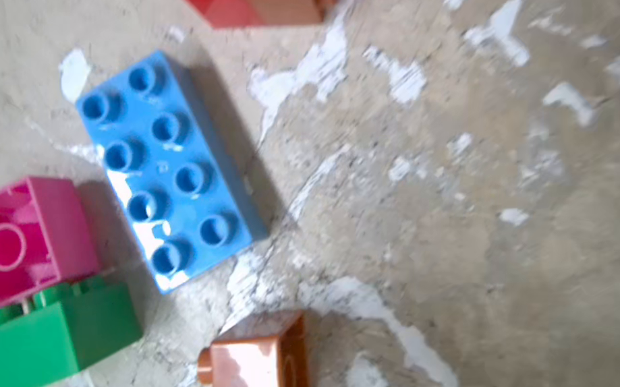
Q: Depth estimate for the spot at pixel (x=9, y=1), please. (Unit: inches) Format: JSON
A: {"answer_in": 6.9}
Q: Which would the camera see as farther away: the spot at pixel (x=232, y=360) or the spot at pixel (x=237, y=168)? Format: JSON
A: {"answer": "spot at pixel (x=237, y=168)"}
Q: Depth to the spot at pixel (x=330, y=255), please. (Unit: inches) Format: JSON
A: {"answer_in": 6.0}
Q: What depth does the camera see the spot at pixel (x=176, y=114) at, in inches? Format: JSON
A: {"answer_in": 5.5}
Q: Guess how far the spot at pixel (x=359, y=263) is from the lens. (Unit: inches) Format: JSON
A: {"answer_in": 5.9}
